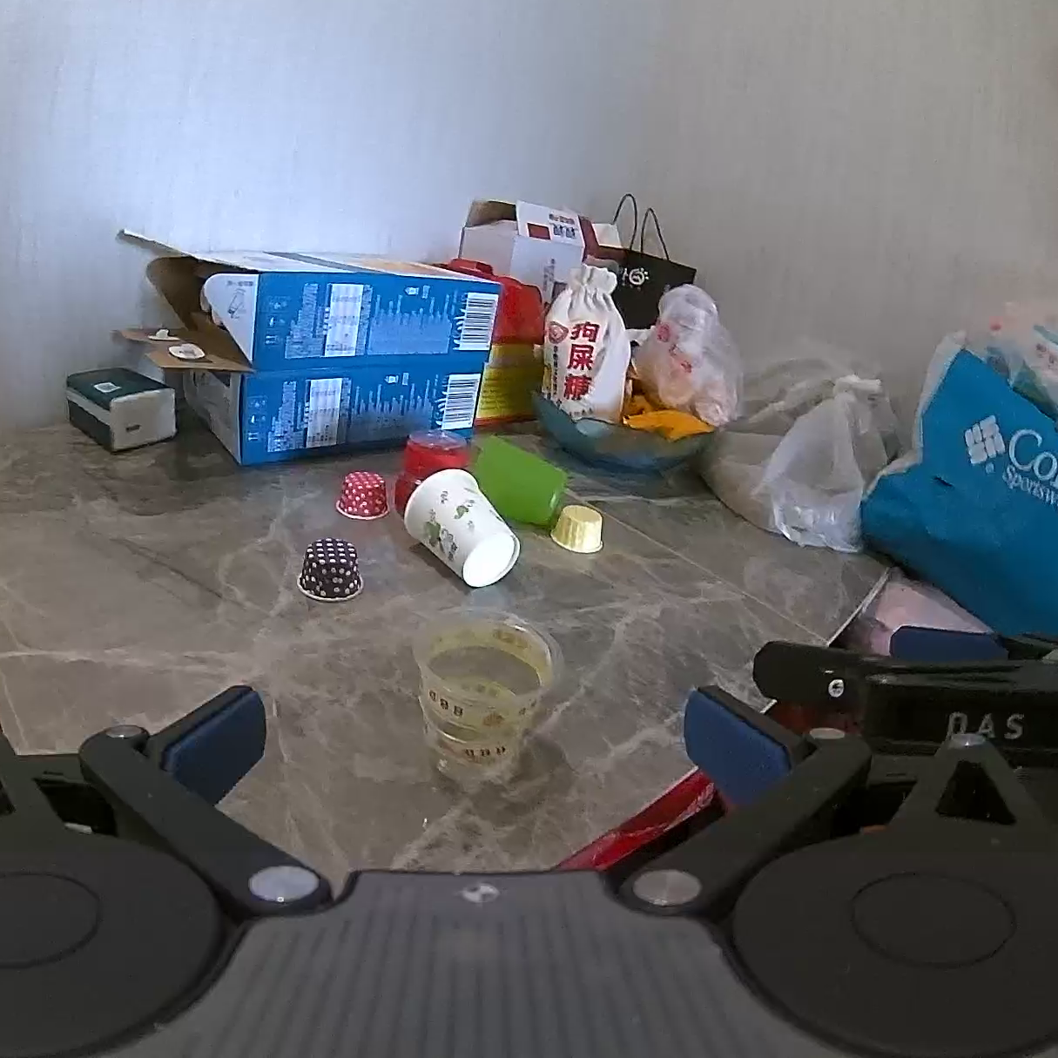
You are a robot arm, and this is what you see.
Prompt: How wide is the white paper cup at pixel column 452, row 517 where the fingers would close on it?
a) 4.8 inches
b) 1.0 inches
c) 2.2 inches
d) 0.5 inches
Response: c) 2.2 inches

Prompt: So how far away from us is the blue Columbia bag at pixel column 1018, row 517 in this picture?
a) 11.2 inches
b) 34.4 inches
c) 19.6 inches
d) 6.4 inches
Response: c) 19.6 inches

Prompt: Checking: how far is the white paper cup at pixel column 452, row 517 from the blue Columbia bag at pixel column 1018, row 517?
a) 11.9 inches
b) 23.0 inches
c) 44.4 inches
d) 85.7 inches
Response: b) 23.0 inches

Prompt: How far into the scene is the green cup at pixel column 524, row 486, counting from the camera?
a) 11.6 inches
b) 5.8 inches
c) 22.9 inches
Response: c) 22.9 inches

